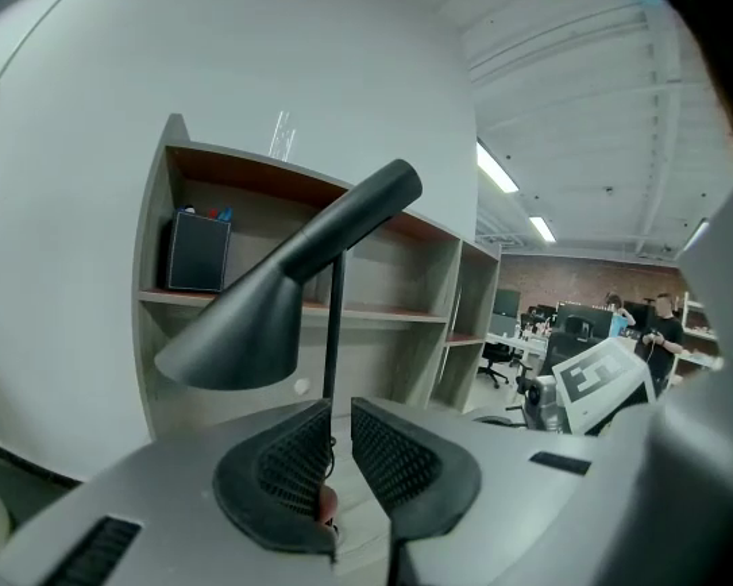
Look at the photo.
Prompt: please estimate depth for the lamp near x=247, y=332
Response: ~5.7 inches

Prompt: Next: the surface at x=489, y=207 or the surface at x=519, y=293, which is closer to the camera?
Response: the surface at x=519, y=293

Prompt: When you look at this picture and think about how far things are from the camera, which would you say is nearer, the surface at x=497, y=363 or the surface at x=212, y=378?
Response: the surface at x=212, y=378

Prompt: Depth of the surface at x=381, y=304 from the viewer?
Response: ~22.0 inches

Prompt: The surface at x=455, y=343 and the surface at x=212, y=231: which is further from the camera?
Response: the surface at x=455, y=343

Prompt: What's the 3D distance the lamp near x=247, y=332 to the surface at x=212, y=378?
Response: ~1.8 inches

